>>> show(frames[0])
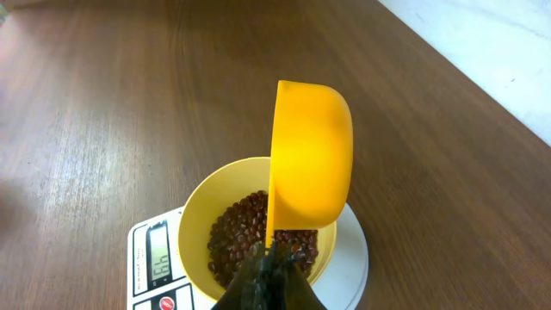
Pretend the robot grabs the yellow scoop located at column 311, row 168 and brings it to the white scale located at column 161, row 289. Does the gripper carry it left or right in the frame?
left

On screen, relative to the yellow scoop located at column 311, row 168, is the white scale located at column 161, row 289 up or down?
down

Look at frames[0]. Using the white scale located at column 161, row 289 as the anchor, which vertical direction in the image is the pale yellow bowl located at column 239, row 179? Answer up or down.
up

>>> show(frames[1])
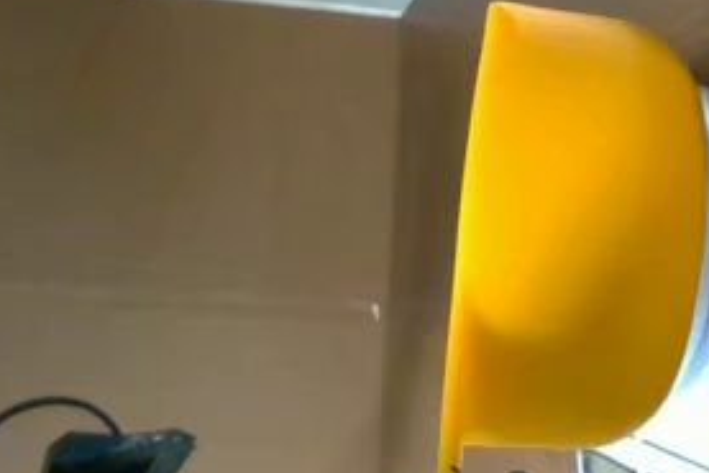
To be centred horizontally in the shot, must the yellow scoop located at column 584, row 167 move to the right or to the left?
left

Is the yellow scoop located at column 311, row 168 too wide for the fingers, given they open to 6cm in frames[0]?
no

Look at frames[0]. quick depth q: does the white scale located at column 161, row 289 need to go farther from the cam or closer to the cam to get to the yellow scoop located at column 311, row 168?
closer

